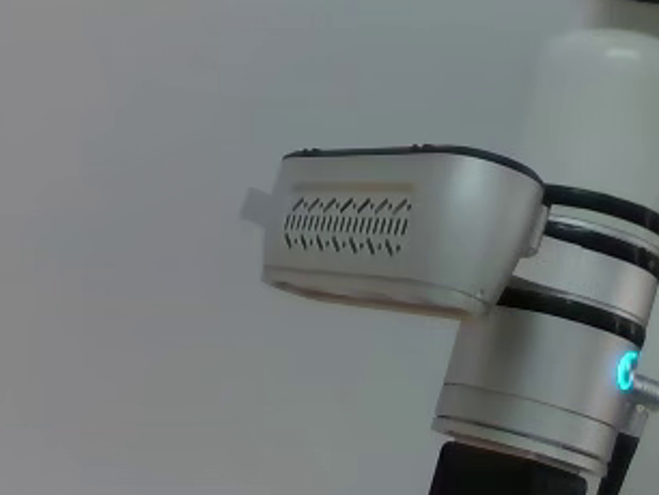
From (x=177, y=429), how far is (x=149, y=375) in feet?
0.120

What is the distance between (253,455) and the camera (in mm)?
774

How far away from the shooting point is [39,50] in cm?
78.0

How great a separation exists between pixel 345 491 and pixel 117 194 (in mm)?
223

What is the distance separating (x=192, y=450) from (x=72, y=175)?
0.593ft

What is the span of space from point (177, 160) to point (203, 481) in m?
0.192

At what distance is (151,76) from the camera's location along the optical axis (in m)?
0.773

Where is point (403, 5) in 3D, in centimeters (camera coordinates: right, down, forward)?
(4.0, -13.5, 75.6)

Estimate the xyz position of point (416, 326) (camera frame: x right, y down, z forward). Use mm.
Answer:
(50, 46, 763)

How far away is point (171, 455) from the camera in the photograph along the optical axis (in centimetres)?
77.8

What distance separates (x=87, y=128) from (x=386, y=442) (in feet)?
0.843

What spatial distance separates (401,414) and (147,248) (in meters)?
0.179

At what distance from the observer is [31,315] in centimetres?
78.7

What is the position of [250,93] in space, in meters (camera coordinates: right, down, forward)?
(-0.046, -0.089, 0.767)

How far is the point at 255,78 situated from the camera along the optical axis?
0.767m

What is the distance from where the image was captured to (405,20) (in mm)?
757

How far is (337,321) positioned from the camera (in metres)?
0.767

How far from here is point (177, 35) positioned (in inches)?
30.33
